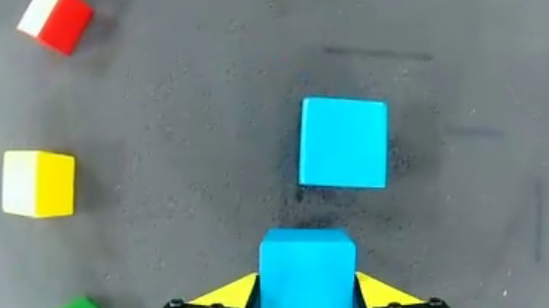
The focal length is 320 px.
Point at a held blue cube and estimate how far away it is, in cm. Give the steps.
Pixel: (305, 277)
Edge pixels: (259, 278), (353, 278)
Apparent size = 353 - 259 = 94 px
Actual size ≈ 2.9 cm
Depth = focal length × actual size / apparent size = 320 × 2.9 / 94 = 9.9 cm
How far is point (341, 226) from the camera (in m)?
0.134
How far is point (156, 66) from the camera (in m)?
0.134
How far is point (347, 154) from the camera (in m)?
0.106
